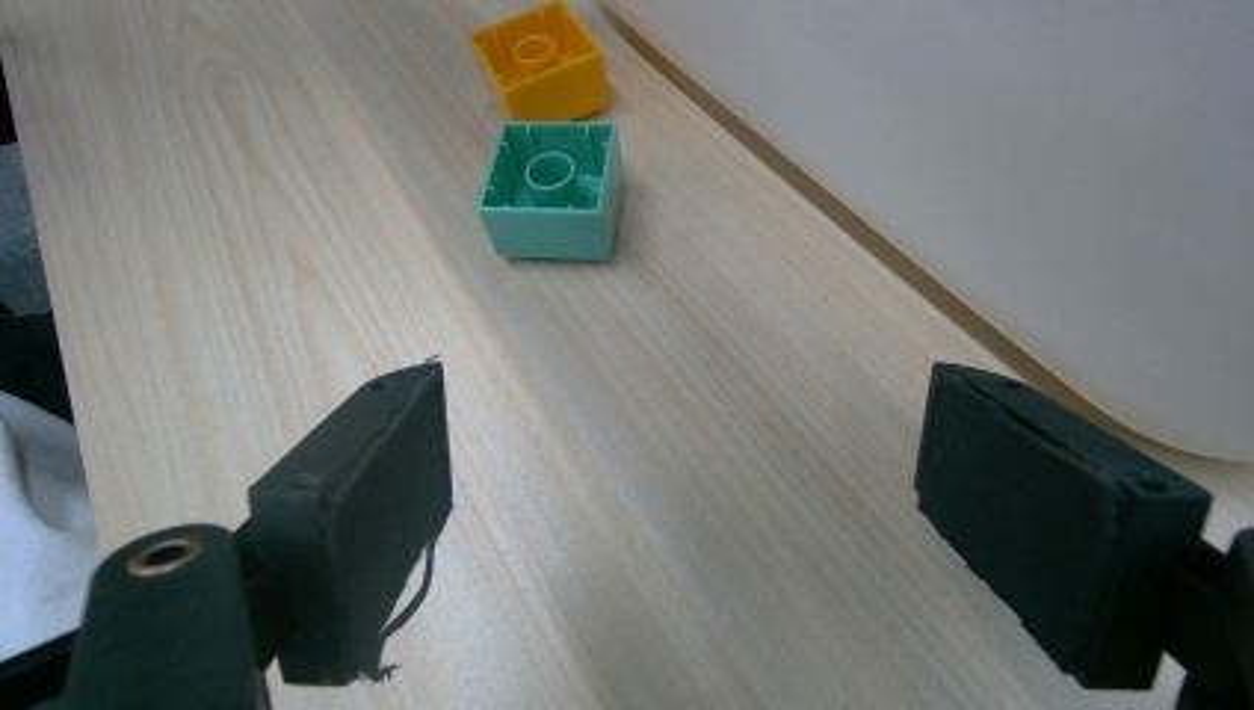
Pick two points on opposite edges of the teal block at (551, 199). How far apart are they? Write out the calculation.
Actual span ~ 3.6 cm
Opposite edges: (551, 122), (551, 258)
Span in the image = 258 - 122 = 136 px
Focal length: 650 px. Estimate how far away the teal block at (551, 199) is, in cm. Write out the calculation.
Distance = focal length * actual span / span in the image = 650 * 3.6 / 136 = 17.2 cm
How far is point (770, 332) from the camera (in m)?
0.16
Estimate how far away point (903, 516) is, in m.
0.13
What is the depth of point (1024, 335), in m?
0.14
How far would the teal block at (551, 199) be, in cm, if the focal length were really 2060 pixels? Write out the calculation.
Distance = focal length * actual span / span in the image = 2060 * 3.6 / 136 = 54.5 cm
